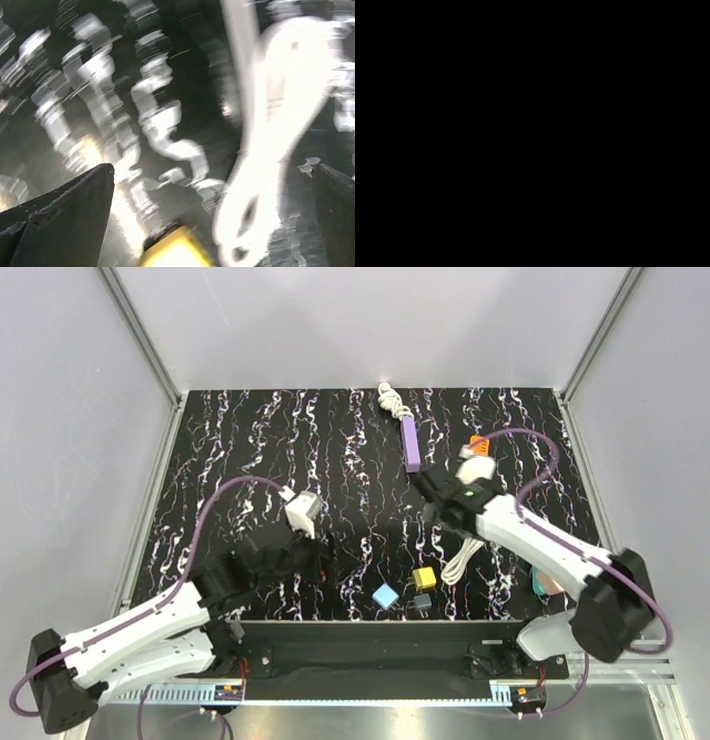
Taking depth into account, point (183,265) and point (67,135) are 13.0 cm apart.
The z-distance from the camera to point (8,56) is 26.4 cm.
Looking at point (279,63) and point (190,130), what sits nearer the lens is point (279,63).
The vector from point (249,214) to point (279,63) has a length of 11.0 cm.
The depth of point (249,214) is 24.8 cm.
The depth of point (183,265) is 25.6 cm.
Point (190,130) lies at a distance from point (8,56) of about 14.4 cm.
